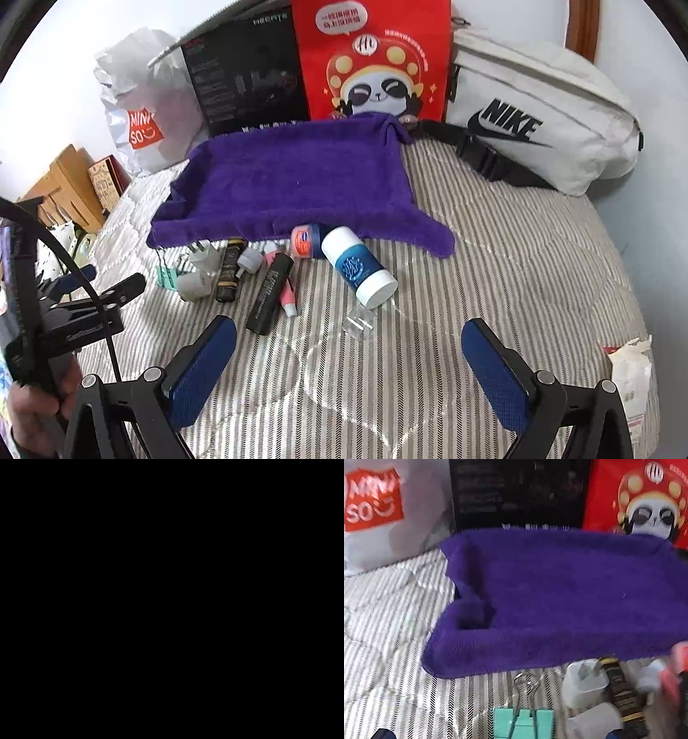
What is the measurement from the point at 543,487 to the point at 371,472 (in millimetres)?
240

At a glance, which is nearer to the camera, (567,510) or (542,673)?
(542,673)

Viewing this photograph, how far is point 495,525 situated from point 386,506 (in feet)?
0.570

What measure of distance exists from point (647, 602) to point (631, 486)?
194 millimetres

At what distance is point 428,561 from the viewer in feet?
1.152

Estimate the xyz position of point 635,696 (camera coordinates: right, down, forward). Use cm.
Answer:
(10.0, 7.4, 17.5)

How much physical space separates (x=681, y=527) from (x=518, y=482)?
301 millimetres

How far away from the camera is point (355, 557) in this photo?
0.307 m

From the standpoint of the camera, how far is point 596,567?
0.335 metres

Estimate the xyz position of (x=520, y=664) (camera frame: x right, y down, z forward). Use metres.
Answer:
(0.004, 0.054, 0.200)

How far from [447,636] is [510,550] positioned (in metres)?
0.193

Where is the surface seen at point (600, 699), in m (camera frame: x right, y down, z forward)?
(0.071, 0.079, 0.182)

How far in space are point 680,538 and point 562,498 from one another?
0.241 metres

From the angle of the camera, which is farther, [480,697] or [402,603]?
[402,603]

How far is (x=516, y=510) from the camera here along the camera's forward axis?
375 millimetres

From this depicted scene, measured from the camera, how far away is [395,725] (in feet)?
0.517

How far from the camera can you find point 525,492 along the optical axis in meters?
0.357

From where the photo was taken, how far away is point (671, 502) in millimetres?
345

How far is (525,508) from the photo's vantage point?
374mm

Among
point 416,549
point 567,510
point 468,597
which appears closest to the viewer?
point 468,597

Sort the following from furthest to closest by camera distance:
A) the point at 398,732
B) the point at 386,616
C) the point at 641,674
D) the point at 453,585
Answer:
the point at 453,585, the point at 386,616, the point at 641,674, the point at 398,732

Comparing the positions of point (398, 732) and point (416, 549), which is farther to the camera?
point (416, 549)

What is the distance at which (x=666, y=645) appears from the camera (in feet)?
0.686
